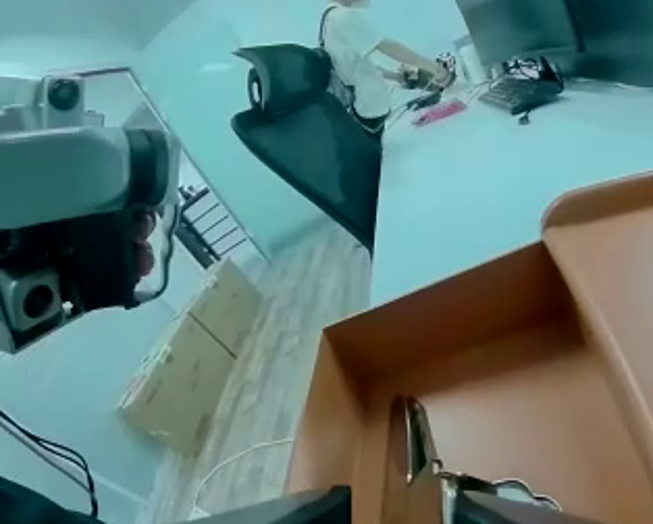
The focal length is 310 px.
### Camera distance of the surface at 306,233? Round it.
3.5 meters.

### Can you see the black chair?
Yes.

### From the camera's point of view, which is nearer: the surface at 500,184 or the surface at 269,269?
The surface at 500,184.

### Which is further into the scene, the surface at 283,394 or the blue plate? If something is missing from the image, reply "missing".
missing

